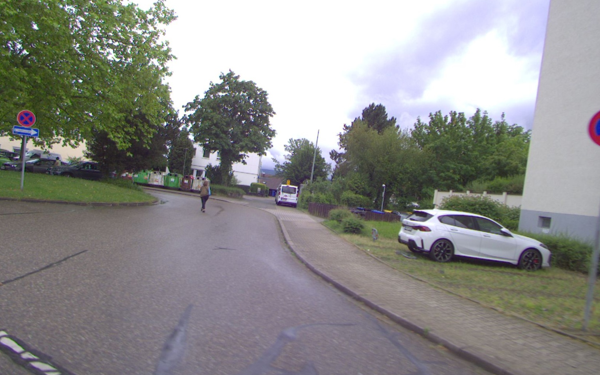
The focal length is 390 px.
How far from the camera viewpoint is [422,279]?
824 centimetres

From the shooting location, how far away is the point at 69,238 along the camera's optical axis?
8182 millimetres

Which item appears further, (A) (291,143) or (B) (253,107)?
(A) (291,143)

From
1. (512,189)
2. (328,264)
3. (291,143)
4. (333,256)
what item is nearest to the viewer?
(328,264)

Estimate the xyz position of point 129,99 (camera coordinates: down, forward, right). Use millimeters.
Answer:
(-4467, 20105, -8981)

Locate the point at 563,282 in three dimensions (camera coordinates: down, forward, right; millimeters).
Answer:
(2397, 10383, 6914)

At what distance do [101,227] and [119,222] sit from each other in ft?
4.95

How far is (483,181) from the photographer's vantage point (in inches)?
1481

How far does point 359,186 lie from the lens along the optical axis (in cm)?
3855

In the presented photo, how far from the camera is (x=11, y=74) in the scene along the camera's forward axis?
45.7 ft

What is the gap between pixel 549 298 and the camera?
7912mm

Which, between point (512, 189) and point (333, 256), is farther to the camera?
point (512, 189)

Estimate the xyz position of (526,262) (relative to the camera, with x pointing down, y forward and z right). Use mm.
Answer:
(2105, 11388, 6556)

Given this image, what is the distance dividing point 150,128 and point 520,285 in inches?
872

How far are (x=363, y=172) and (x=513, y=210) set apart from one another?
20620mm

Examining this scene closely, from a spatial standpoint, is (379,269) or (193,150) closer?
(379,269)

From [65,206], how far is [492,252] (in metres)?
14.7

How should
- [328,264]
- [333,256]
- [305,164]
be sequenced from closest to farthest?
[328,264] < [333,256] < [305,164]

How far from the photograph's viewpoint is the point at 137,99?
77.8 feet

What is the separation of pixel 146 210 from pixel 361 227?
9.31 m

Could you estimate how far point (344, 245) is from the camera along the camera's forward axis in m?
12.9

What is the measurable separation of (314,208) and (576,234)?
17.3 metres

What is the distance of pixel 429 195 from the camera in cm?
4247
